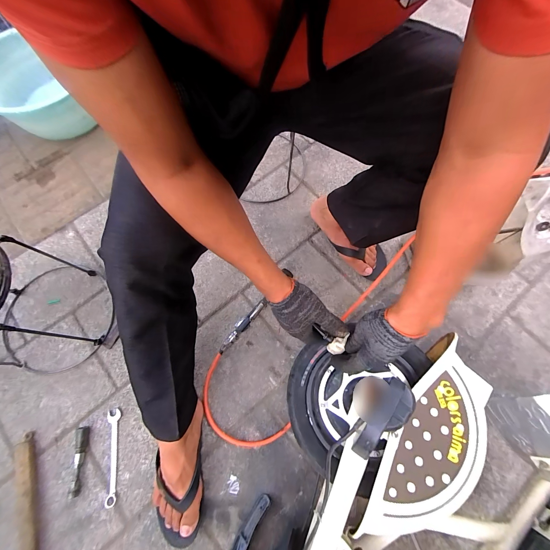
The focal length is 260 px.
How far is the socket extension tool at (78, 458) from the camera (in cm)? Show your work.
Edges: (83, 426), (76, 497)
Physical size across the view ≈ 16.2 cm
Size in the image = √((83 - 76)² + (497 - 426)²) = 71 px
Distance = focal length · physical size / size in the image = 260 · 16.2 / 71 = 59.3 cm
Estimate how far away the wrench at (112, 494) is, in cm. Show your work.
Edges: (114, 408), (110, 508)
Physical size across the view ≈ 22.9 cm
Size in the image = √((114 - 110)² + (508 - 408)²) = 100 px
Distance = focal length · physical size / size in the image = 260 · 22.9 / 100 = 59.5 cm
